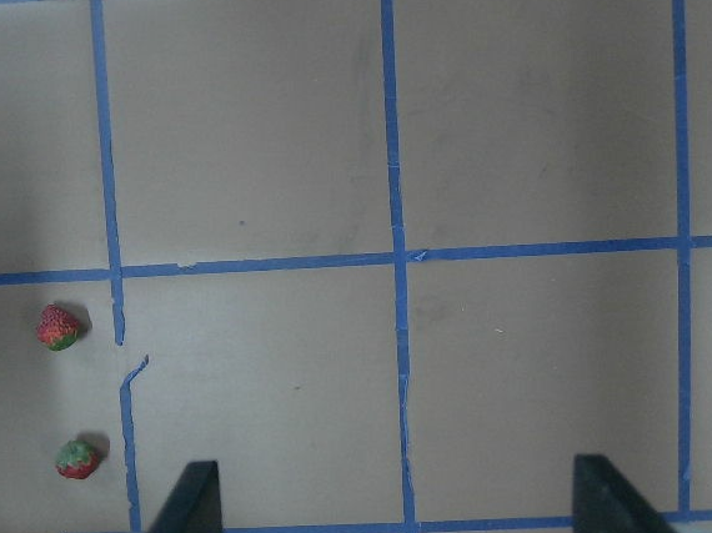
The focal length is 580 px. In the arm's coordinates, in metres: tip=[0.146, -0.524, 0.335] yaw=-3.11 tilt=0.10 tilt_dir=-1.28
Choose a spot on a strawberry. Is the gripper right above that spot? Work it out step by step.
Strawberry: pixel (56, 330)
Spot straight below the gripper: (378, 326)
Error right in the picture ~ -0.272 m
Error up in the picture ~ 0.004 m
Picture right, in the arm's axes = (cos(yaw), sin(yaw)) = (cos(-3.11), sin(-3.11)) = (-1.000, -0.032)
Picture up, in the arm's axes = (-sin(yaw), cos(yaw)) = (0.032, -1.000)
Move = error right * picture right + error up * picture up = -0.272 * (-1.000, -0.032) + 0.004 * (0.032, -1.000) = (0.272, 0.005) m
Goal = tip + move = (0.146, -0.524) + (0.272, 0.005) = (0.418, -0.519) m
Length of the move = sqrt(0.272**2 + 0.005**2) = 0.272 m
Lined up (within 0.02 m)? 0.272 >= 0.02, so no
